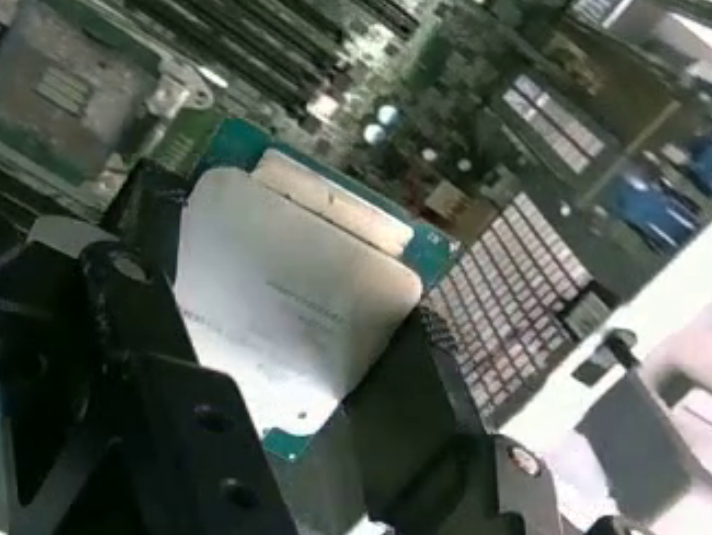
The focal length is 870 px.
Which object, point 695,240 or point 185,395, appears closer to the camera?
point 185,395

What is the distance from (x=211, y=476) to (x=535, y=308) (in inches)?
9.06

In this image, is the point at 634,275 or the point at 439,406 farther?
the point at 634,275

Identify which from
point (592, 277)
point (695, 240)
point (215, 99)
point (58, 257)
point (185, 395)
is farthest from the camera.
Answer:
point (215, 99)

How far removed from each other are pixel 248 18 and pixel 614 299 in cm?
17.6

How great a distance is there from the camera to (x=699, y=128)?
26.5 cm

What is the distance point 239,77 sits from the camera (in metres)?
0.349

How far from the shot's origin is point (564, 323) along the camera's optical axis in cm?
26.3

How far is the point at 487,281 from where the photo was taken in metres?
0.334

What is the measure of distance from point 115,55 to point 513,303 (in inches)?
7.02

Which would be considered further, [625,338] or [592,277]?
[592,277]

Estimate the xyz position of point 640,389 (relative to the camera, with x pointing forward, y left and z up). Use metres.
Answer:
(0.365, -0.113, -0.049)

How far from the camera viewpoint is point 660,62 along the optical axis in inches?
11.23

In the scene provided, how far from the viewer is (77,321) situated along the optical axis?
10.5 centimetres

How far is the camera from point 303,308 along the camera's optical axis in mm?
149

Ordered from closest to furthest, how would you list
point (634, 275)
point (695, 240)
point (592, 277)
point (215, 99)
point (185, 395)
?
point (185, 395) → point (695, 240) → point (634, 275) → point (592, 277) → point (215, 99)

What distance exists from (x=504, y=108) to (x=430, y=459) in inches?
9.55

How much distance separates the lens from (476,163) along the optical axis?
379mm

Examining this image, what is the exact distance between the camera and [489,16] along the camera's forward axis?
1.166 feet

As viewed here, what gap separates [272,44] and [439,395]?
237 millimetres

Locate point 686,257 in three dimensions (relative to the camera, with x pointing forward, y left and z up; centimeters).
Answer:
(23.7, -8.4, 0.2)

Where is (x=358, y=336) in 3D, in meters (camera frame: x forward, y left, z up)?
(0.153, 0.000, -0.012)

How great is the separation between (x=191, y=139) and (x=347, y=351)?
226 millimetres
